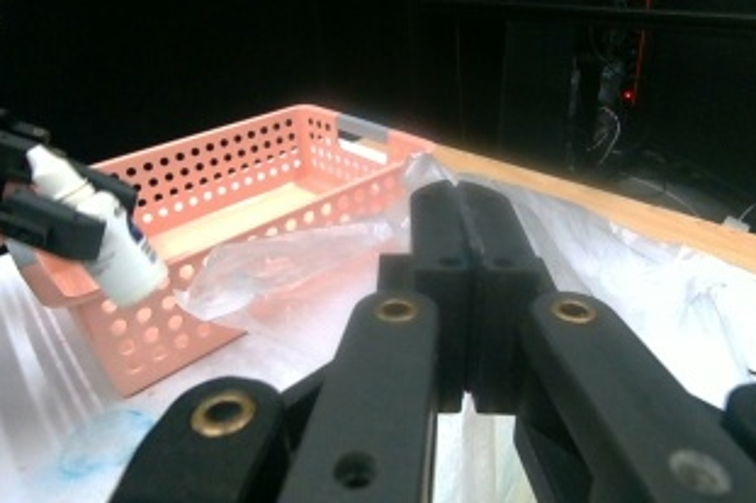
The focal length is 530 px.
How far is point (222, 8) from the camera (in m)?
1.180
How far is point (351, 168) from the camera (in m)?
0.534
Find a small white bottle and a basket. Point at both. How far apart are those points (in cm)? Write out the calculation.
Small white bottle: at (127, 268), depth ~ 25.5 cm
Basket: at (271, 176), depth ~ 56.8 cm
Difference across the image ~ 6.7 cm
Depth difference = 56.8 - 25.5 = 31.3 cm
Total distance = sqrt(difference across the image**2 + depth difference**2) = sqrt(6.7**2 + 31.3**2) = 32.0 cm
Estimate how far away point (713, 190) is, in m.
1.770
